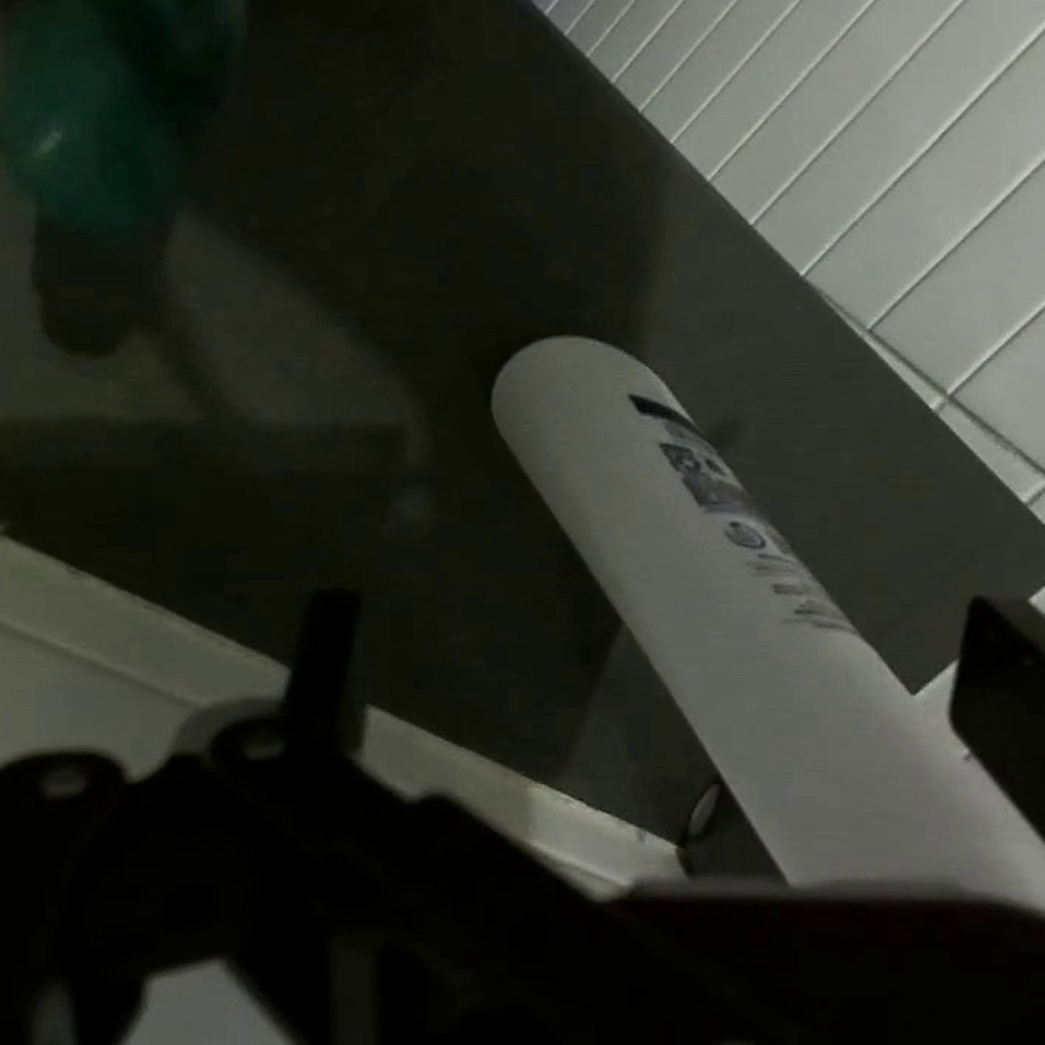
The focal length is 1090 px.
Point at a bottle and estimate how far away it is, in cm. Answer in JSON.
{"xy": [700, 571], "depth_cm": 25.8}
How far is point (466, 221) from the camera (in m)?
0.311
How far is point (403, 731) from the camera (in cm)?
42.8
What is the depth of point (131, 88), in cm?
13.6
